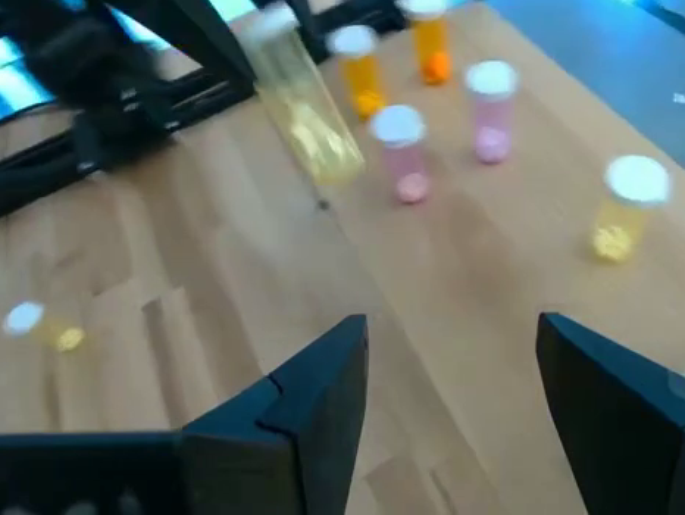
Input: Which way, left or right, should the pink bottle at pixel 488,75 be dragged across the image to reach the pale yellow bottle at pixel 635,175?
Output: right
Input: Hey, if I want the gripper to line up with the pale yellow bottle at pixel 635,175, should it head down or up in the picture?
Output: up
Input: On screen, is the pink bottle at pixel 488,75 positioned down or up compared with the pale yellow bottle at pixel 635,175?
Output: up
